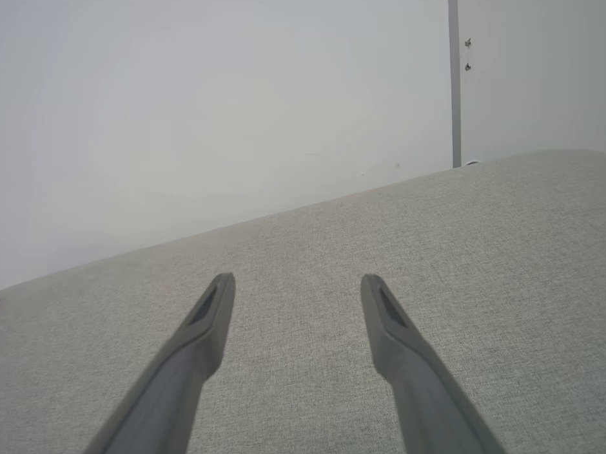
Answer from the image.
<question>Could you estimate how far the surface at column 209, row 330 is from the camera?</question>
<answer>approximately 8.5 centimetres</answer>
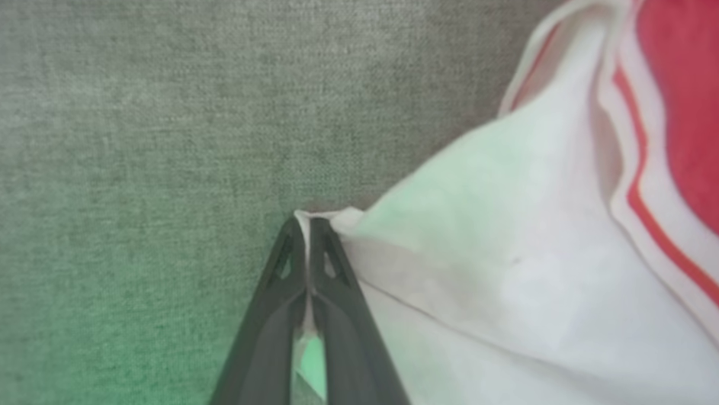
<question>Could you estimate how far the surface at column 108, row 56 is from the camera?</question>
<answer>approximately 7.4 centimetres</answer>
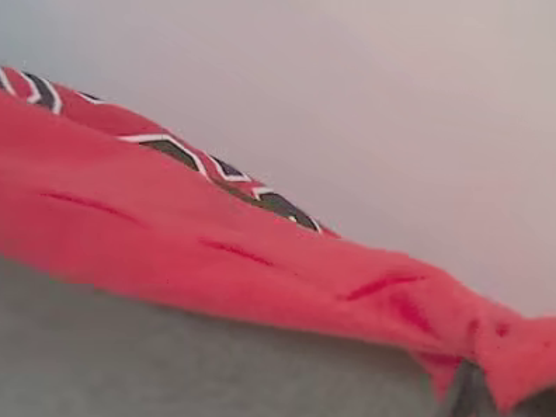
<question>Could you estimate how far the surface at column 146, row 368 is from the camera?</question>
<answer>approximately 21.1 centimetres</answer>
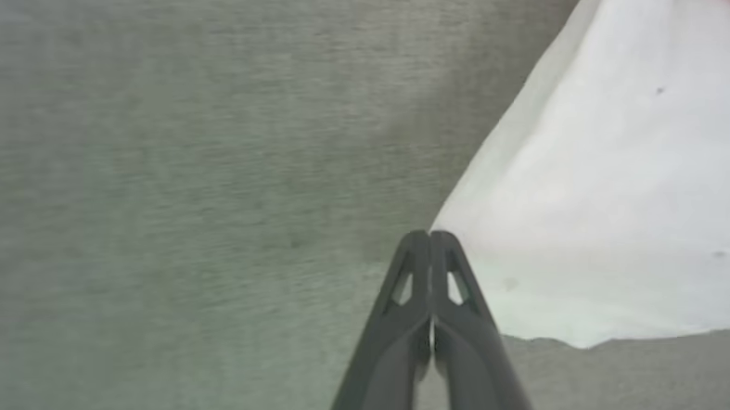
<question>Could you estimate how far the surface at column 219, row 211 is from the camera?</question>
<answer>approximately 13.5 centimetres</answer>
